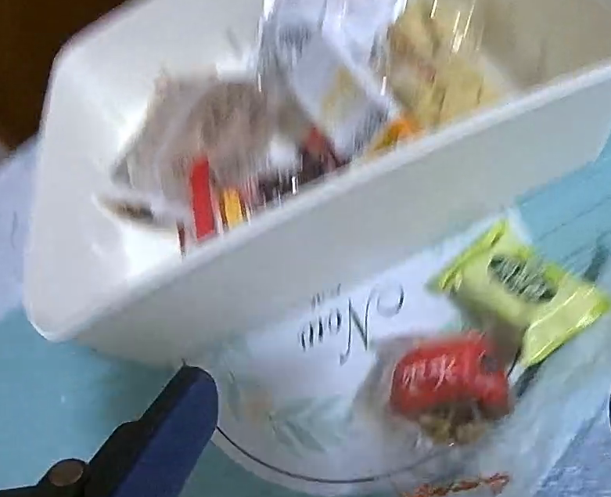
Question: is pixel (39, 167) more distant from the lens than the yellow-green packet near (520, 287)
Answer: yes

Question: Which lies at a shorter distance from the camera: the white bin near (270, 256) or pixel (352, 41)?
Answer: the white bin near (270, 256)

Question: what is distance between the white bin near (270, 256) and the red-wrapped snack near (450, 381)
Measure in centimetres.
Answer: 8.5 cm

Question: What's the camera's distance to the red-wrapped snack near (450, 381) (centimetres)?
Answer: 17.5 cm

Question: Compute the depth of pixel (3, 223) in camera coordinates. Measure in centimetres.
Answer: 39.6 cm

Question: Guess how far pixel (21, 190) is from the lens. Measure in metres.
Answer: 0.408 m

